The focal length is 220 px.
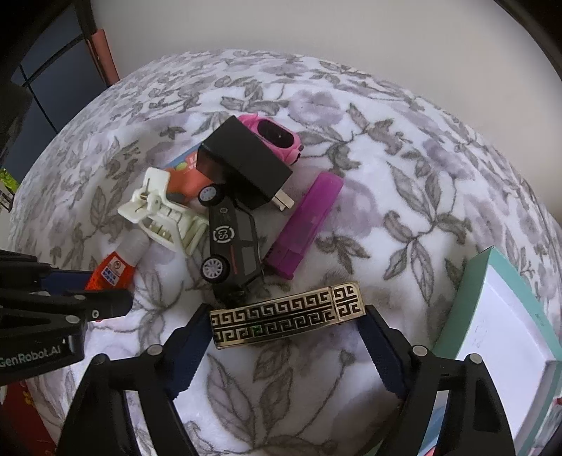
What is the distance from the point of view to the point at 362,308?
0.338 ft

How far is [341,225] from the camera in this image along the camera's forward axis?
139mm

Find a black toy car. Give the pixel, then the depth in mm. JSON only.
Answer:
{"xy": [232, 245], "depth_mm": 101}

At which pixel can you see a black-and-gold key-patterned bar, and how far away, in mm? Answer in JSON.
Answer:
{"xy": [286, 317], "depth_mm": 102}

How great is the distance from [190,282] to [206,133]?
14.8cm

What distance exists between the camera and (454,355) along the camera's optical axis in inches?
2.92

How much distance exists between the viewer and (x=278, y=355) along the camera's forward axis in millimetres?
108

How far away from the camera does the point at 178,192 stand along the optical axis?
0.445ft

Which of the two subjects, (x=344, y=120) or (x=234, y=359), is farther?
(x=344, y=120)

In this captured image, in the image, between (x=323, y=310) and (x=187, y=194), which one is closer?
(x=323, y=310)

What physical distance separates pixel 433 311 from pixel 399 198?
0.087 m

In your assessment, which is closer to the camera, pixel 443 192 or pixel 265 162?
pixel 265 162

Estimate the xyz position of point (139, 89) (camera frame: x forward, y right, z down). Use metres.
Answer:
(0.283, -0.305, -0.332)

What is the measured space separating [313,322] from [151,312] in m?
0.102

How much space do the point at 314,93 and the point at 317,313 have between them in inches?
9.13

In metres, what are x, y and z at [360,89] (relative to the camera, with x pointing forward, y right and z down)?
(0.220, 0.102, -0.212)

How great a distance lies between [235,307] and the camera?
0.104m

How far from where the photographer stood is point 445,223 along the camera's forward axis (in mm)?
138

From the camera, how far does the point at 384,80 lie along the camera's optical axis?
24.1 cm
